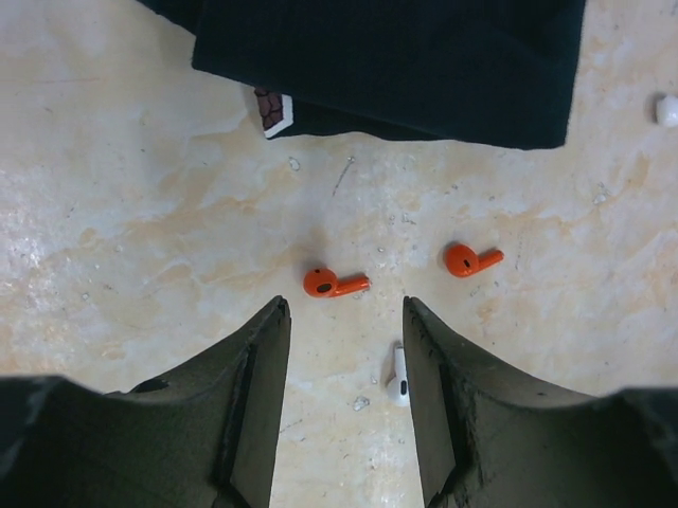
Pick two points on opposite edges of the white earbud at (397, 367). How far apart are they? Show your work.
Physical size ≈ 3.1 cm
Edge pixels: (397, 345), (397, 405)
Apparent size = 405 − 345 = 60 px
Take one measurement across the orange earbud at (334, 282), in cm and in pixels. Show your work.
Physical size ≈ 3.2 cm
Edge pixels: (303, 282), (369, 282)
Apparent size = 369 − 303 = 66 px
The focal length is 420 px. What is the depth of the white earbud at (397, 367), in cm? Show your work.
Depth = focal length × physical size ÷ apparent size = 420 × 3.1 ÷ 60 = 21.7 cm
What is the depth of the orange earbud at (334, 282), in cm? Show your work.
Depth = focal length × physical size ÷ apparent size = 420 × 3.2 ÷ 66 = 20.4 cm
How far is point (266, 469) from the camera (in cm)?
10.7
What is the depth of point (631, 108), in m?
0.21
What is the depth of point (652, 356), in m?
0.27
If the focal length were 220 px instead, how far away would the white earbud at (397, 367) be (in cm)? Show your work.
Depth = focal length × physical size ÷ apparent size = 220 × 3.1 ÷ 60 = 11.4 cm
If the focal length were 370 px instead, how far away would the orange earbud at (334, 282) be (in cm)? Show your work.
Depth = focal length × physical size ÷ apparent size = 370 × 3.2 ÷ 66 = 17.9 cm
